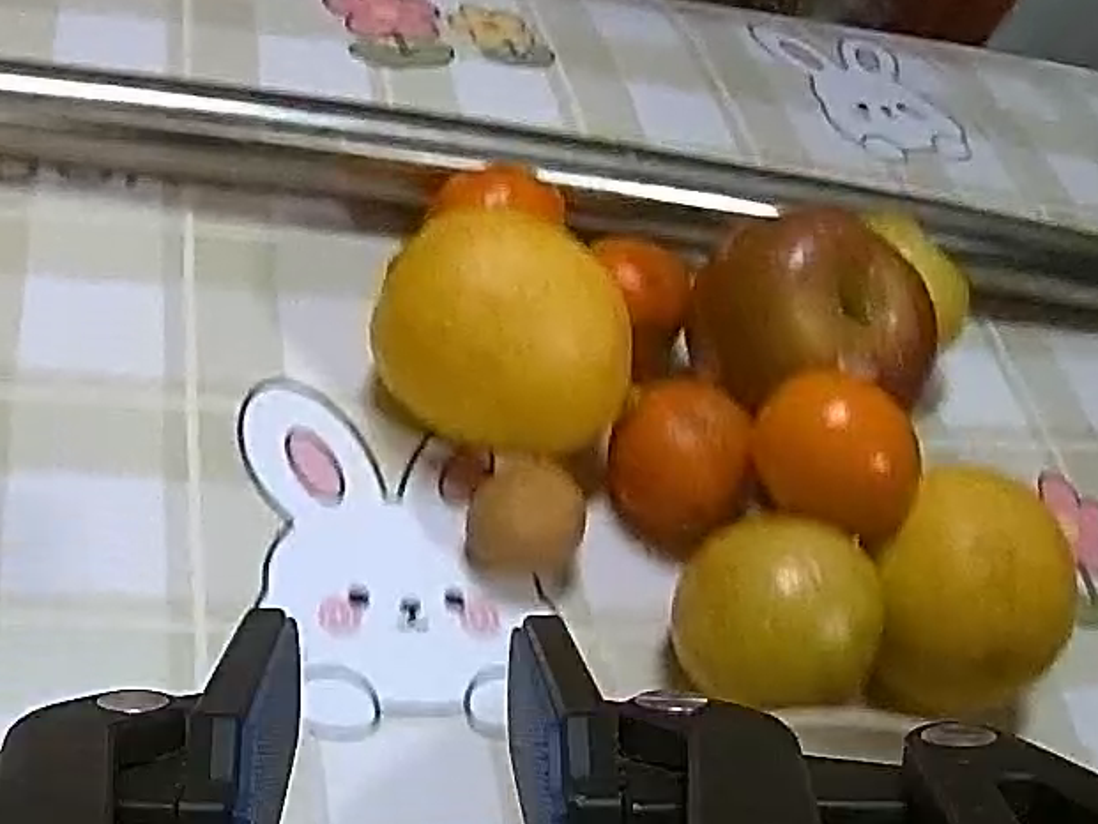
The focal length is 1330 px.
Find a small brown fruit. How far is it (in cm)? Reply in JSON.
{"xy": [524, 515], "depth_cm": 28.9}
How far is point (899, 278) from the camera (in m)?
0.319
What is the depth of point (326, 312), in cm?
34.7
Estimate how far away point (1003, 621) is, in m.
0.268
